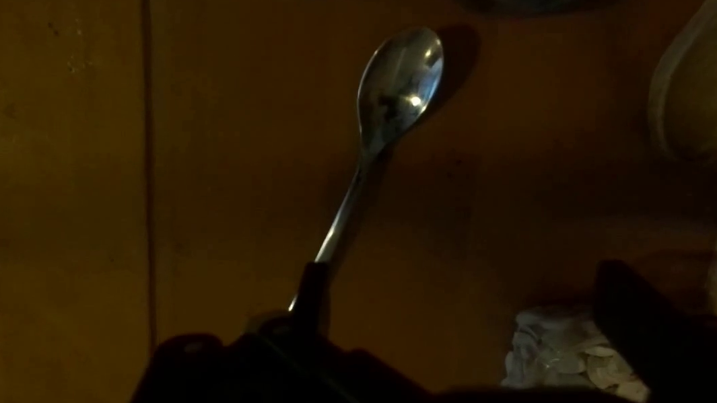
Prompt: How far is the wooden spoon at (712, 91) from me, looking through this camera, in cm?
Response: Depth: 23 cm.

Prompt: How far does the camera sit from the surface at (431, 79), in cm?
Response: Depth: 22 cm.

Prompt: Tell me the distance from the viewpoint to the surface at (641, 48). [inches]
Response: About 9 in.

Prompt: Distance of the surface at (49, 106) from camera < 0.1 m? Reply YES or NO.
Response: NO

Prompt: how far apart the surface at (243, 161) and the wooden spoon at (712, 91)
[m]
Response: About 0.23 m.

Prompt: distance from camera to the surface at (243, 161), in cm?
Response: I'd say 23 cm.

